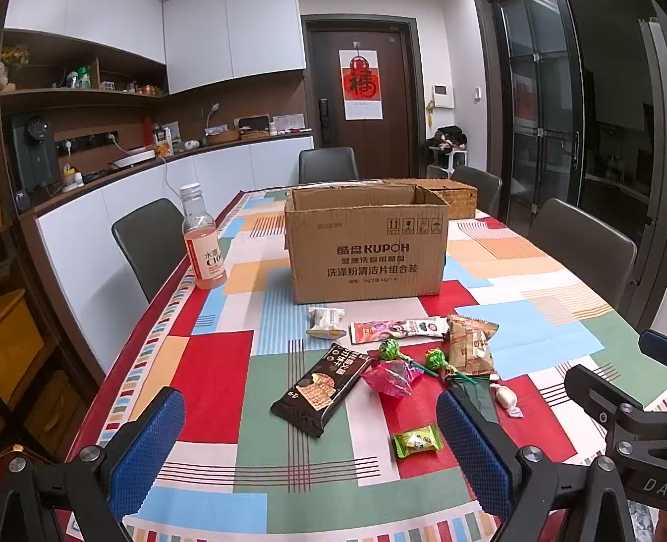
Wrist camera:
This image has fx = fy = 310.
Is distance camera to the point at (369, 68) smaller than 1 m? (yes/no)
No
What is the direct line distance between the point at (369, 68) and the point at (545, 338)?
Around 266.9 cm
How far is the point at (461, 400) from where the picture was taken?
Around 9.4 cm
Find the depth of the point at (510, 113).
Around 166.3 cm
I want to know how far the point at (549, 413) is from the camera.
Around 24.6 cm
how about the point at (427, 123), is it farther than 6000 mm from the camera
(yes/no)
No
